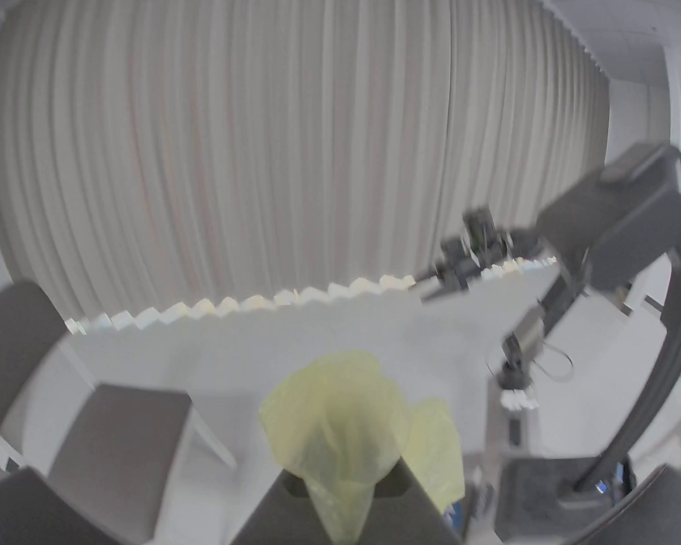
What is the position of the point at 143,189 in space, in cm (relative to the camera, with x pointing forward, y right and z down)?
(106.0, -114.2, -50.3)

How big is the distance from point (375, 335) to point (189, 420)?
102.3cm

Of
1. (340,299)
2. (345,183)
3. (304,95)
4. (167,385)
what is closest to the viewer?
(167,385)

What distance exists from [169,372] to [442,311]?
1.700 m

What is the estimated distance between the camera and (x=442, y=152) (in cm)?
139.0

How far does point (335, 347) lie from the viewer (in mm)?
1212

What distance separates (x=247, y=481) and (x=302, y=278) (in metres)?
1.211

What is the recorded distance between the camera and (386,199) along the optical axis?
1473mm

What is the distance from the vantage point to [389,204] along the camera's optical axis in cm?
149.5

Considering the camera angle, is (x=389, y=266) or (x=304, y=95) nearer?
(x=304, y=95)

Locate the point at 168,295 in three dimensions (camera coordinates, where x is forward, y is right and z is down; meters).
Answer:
(1.369, -1.188, 0.148)

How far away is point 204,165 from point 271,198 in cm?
43.0

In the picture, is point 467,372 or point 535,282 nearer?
point 467,372

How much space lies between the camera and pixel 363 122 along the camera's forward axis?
1.212 metres

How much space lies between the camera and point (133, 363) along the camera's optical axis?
39.19 inches

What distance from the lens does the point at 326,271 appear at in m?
1.616

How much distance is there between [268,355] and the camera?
1151mm

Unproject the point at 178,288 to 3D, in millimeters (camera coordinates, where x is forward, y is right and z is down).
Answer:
(1367, -1090, 98)

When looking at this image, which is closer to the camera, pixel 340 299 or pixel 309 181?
pixel 309 181

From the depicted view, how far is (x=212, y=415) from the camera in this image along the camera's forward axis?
0.818 metres

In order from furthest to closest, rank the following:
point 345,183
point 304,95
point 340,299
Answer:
point 340,299, point 345,183, point 304,95

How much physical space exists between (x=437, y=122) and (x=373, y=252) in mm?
981

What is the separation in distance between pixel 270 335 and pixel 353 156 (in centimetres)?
115.4
